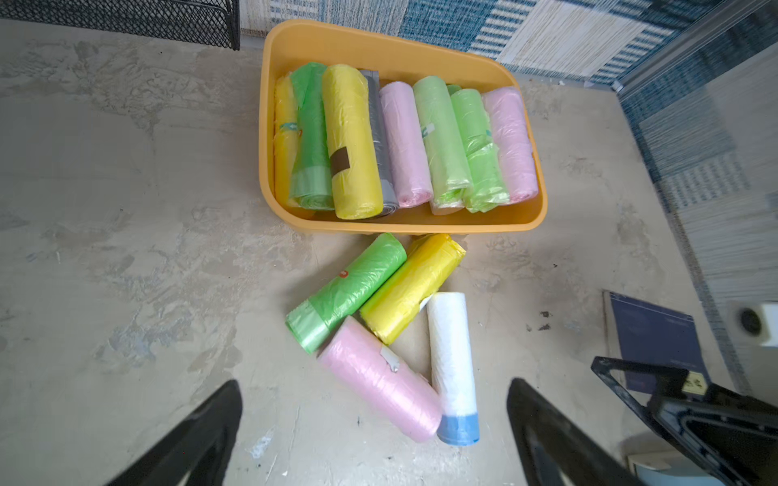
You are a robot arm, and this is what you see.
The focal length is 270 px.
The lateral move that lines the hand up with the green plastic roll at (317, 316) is 0.058 metres to the left.
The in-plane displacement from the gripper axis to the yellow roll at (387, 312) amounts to 0.012 metres to the right and 0.109 metres down.
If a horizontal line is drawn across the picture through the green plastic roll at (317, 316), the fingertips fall below it.
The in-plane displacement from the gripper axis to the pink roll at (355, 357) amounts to 0.020 metres to the left and 0.126 metres down.
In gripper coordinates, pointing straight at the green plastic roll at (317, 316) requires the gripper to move down.
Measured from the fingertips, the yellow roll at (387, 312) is 0.193 metres away.
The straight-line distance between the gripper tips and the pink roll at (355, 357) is 0.176 metres.
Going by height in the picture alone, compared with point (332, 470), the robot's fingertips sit higher.
